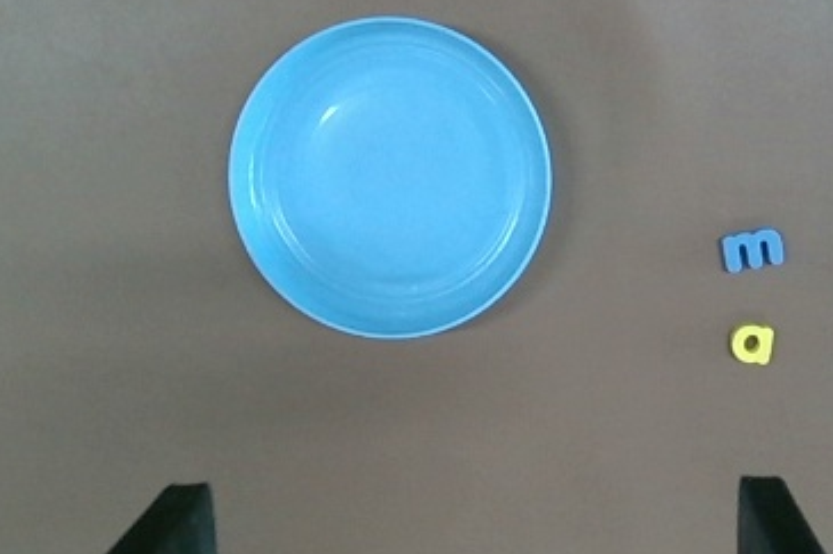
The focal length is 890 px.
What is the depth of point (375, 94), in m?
0.555
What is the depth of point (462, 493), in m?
0.583
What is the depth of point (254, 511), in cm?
58.8
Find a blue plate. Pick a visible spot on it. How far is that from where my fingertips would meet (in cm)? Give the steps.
Where the fingertips would meet: pixel (481, 496), depth ≈ 16.4 cm
Blue plate: pixel (389, 151), depth ≈ 55.9 cm
Ahead = object depth - fingertip depth = 55.9 - 16.4 = 39.5 cm
Right of the fingertips ≈ -8.3 cm
Down from the fingertips ≈ -6.9 cm
Straight-line distance = √(ahead² + right² + down²) = √(39.5² + (-8.3)² + (-6.9)²) = 40.9 cm
